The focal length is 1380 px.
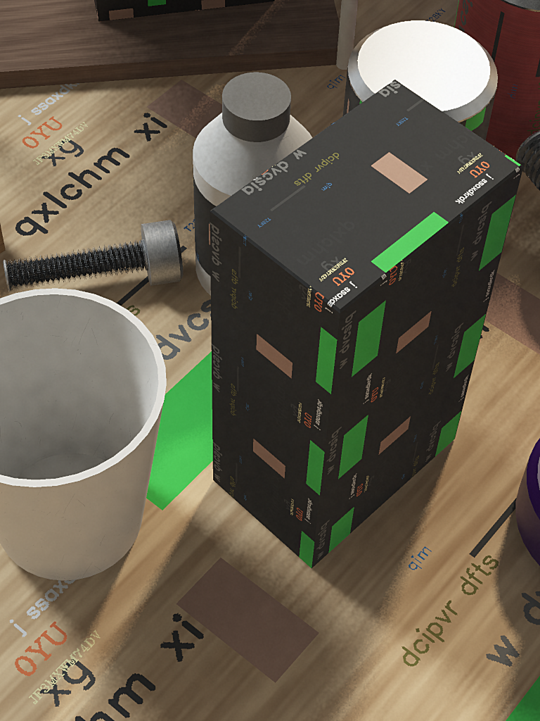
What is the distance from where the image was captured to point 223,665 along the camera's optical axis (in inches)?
22.36

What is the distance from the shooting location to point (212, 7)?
0.79 m

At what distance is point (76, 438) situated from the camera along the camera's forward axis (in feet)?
2.01

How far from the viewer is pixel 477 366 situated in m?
0.66

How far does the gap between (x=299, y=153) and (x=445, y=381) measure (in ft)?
0.44

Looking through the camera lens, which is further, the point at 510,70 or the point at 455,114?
the point at 510,70

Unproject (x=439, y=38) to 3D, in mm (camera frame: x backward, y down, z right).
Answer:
(-614, -143, 76)

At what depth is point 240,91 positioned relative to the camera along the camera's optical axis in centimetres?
60.2

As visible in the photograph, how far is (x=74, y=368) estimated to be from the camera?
0.58 m

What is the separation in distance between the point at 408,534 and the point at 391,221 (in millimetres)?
183

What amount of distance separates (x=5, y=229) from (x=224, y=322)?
0.23 m

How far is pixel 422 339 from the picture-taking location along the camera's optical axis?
1.710ft

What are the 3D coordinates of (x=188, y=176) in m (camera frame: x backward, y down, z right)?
(-0.728, -0.097, -0.043)

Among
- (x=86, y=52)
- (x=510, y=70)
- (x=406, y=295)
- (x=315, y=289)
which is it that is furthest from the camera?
(x=86, y=52)

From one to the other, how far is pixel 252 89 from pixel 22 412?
17.2 centimetres

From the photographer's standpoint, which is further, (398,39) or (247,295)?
(398,39)

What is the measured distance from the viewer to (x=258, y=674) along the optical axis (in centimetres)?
56.6
